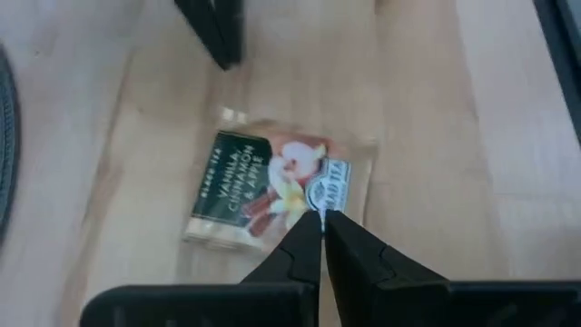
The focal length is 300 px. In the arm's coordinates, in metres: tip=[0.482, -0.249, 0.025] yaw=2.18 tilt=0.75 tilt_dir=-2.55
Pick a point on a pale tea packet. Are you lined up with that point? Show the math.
Pale tea packet: at (271, 185)
Spot straight below the gripper: (315, 228)
Gap right in the picture ≈ -0.020 m
Gap up in the picture ≈ 0.020 m
Picture right, in the arm's axes = (cos(yaw), sin(yaw)) = (cos(2.18), sin(2.18)) = (-0.572, 0.820)
Picture up, in the arm's axes = (-sin(yaw), cos(yaw)) = (-0.820, -0.572)
Move = gap right × picture right + gap up × picture up = -0.020 × (-0.572, 0.820) + 0.020 × (-0.820, -0.572) = (-0.005, -0.028) m
Goal = tip + move = (0.482, -0.249) + (-0.005, -0.028) = (0.477, -0.277) m
Length of the move = √((-0.005)² + (-0.028)²) = 0.028 m
Lined up (within 0.02 m)? 0.028 ≥ 0.02, so no
